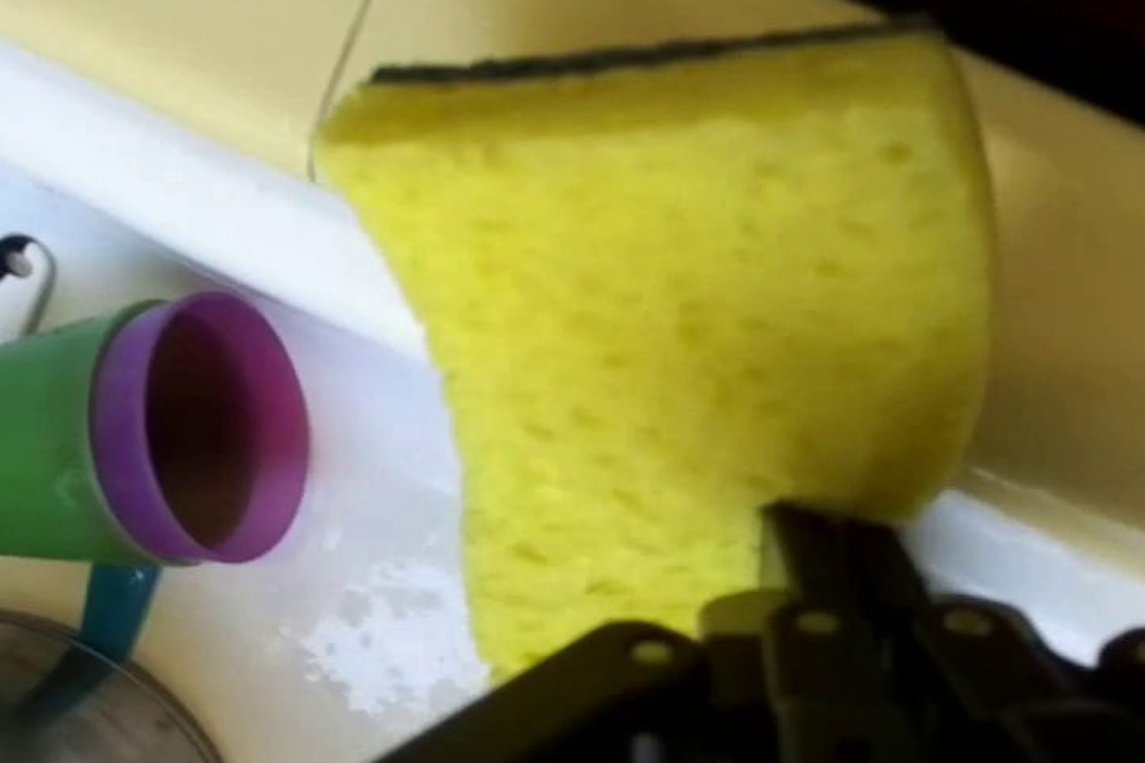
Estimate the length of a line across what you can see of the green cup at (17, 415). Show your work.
True size ≈ 5.9 cm
Opposite edges: (15, 340), (22, 554)
Size in pixels = √((22 − 15)² + (554 − 340)²) = 214 px
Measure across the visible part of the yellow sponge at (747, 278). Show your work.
True size ≈ 7.0 cm
Opposite edges: (445, 378), (991, 198)
Size in pixels = √((991 − 445)² + (378 − 198)²) = 575 px
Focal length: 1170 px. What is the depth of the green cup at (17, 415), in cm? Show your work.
Distance from the camera = focal length × true size ÷ size in pixels = 1170 × 5.9 ÷ 214 = 32.3 cm
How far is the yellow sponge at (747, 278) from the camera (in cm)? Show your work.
Distance from the camera = focal length × true size ÷ size in pixels = 1170 × 7.0 ÷ 575 = 14.2 cm
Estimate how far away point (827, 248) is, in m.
0.14
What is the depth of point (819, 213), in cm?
13.3
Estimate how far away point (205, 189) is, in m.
0.19
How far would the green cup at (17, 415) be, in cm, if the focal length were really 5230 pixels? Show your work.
Distance from the camera = focal length × true size ÷ size in pixels = 5230 × 5.9 ÷ 214 = 144.2 cm
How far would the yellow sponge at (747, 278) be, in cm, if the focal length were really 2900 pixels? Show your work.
Distance from the camera = focal length × true size ÷ size in pixels = 2900 × 7.0 ÷ 575 = 35.3 cm
